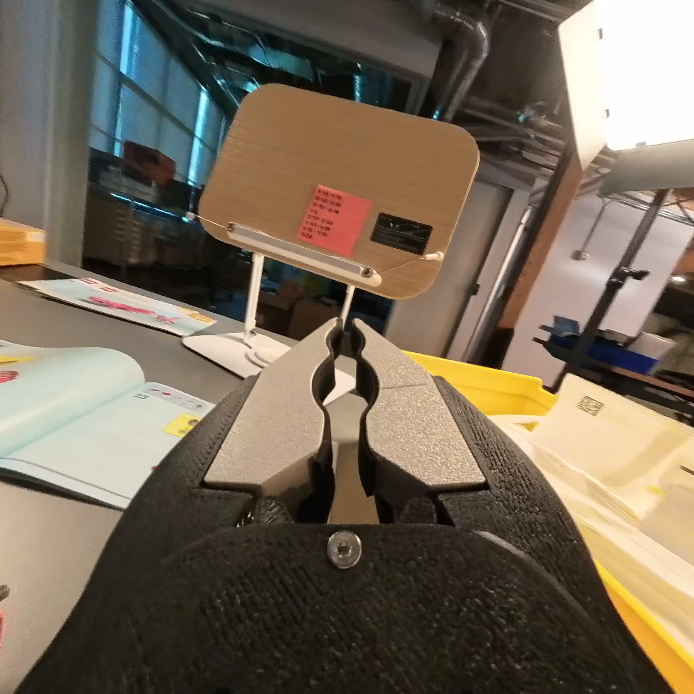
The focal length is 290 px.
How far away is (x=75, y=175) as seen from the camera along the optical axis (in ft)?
8.922

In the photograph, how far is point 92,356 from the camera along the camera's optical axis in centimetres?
25.0

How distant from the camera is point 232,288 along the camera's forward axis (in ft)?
13.611

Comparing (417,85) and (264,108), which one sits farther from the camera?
(417,85)

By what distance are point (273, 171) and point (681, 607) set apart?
50.1 centimetres

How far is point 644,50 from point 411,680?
2.515ft

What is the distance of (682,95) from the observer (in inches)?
17.52

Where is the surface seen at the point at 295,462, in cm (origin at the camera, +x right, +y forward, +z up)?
(-1.2, 6.8, -2.7)

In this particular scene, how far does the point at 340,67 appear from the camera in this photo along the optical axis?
299.2cm

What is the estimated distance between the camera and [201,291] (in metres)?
3.837

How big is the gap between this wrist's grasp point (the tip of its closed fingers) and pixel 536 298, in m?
5.161

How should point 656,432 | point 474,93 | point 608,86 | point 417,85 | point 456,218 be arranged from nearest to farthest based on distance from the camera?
point 656,432 < point 456,218 < point 608,86 < point 417,85 < point 474,93

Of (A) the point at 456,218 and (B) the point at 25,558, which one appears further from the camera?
(A) the point at 456,218

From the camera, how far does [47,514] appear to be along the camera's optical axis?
5.85 inches

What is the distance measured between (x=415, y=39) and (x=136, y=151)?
306.9cm

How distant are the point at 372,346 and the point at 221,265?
4.331 m

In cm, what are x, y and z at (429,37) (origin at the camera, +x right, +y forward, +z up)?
(62.1, 219.9, 233.8)

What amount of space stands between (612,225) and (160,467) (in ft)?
19.340

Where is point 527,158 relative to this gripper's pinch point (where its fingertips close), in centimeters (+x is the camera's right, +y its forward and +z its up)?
(213.7, 328.6, 220.9)

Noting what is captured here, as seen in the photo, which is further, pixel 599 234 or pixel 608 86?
pixel 599 234

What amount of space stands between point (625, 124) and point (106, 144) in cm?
462.0

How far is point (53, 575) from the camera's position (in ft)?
0.415

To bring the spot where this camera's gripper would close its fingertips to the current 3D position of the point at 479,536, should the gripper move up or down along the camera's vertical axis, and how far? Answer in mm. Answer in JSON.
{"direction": "down", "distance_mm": 49}

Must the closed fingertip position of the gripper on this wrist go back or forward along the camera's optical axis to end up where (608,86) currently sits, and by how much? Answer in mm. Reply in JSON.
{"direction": "forward", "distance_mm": 341}

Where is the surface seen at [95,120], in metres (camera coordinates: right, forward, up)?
(-2.640, 3.058, 2.382)

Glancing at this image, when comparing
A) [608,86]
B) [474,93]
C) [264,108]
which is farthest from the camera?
[474,93]

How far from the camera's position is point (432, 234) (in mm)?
359
